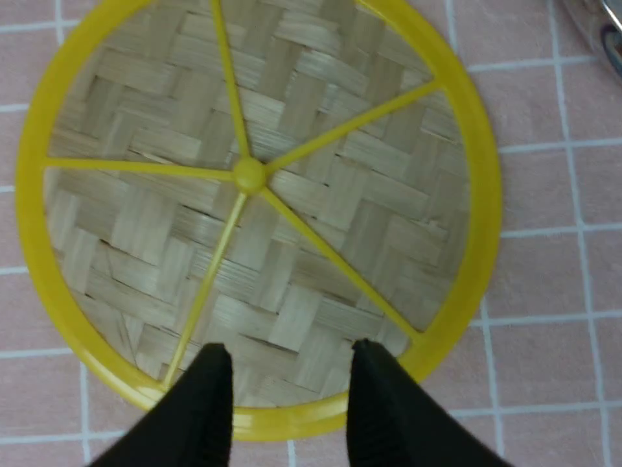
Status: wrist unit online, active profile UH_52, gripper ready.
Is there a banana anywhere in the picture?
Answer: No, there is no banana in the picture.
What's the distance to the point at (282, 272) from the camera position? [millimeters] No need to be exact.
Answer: 255 millimetres
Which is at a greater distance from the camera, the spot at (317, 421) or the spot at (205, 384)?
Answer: The spot at (317, 421)
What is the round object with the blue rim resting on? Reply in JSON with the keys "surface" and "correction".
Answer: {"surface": "pinkish tiles with pale grout lines", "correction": "the rim is yellow, not blue"}
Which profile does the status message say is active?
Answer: UH_52
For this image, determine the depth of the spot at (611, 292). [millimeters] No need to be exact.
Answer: 272 millimetres
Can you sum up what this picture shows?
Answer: A round woven mat-like object with a yellow rim and spokes lies on a tiled surface, with two dark gripper fingers in front of it.
